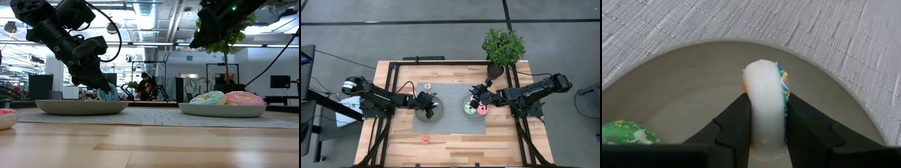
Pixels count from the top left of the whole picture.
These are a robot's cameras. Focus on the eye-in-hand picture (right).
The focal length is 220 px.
The gap from the gripper tips to the small blue sprinkled donut @ 764,100 is around 2 centimetres.
The gap from the gripper tips to the small green donut @ 619,133 is around 8 centimetres.
